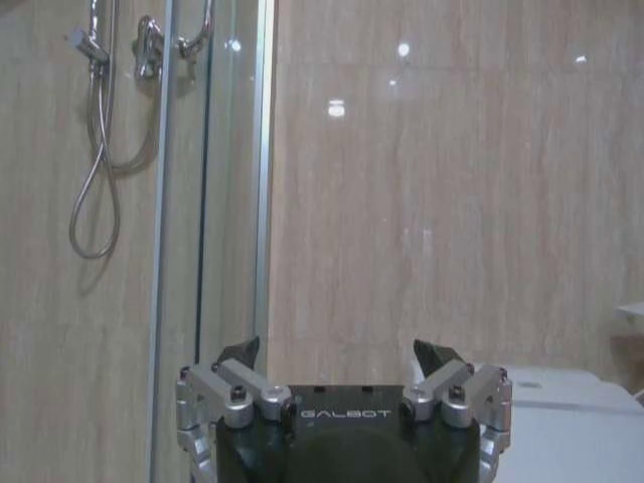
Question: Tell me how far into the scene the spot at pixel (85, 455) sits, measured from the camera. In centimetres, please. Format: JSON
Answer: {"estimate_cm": 91.5}

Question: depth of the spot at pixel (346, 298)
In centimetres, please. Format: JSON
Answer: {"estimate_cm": 93.0}

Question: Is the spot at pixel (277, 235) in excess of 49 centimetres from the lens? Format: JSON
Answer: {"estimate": true}

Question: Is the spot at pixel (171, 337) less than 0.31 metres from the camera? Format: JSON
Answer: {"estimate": false}

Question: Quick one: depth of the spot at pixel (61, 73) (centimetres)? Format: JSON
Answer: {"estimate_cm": 94.9}

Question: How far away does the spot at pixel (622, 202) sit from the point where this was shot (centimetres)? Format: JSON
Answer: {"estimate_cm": 90.3}

